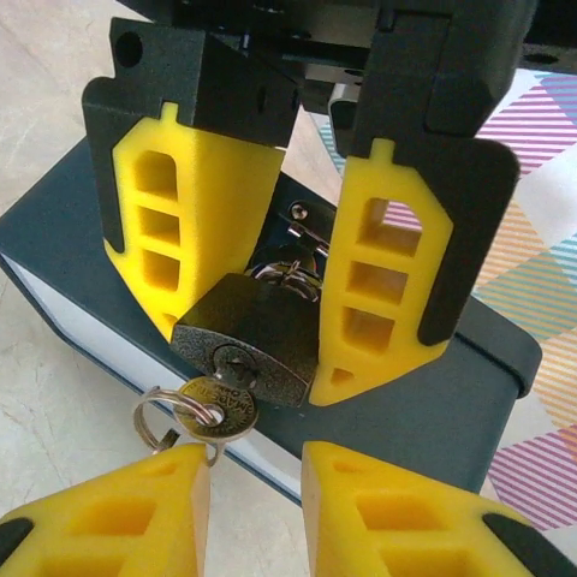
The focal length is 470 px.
Query: gripper pushed 3.3 cm where it points... still short of the starry-night box at pixel (79, 259)? Return a boolean.
Result: true
Query: gripper pushed 4 cm where it points... still short of the silvery key at pixel (220, 409)? Return a boolean.
Result: false
Query: gripper pushed 3 cm where it points... still short of the dark padlock at pixel (248, 343)? Return a boolean.
Result: false
Query: On which side, left or right, of the fingers is the starry-night box at pixel (79, 259)? Use a full sentence.
Result: In the photo, the starry-night box at pixel (79, 259) is found to the left of the gripper.
Query: how to center the jaws on the dark padlock at pixel (248, 343)? left or right, up or down, how much
Use a full sentence.
Result: The sideways and vertical offset from the gripper's axis to the dark padlock at pixel (248, 343) is 0.2 cm to the left and 1.9 cm up.
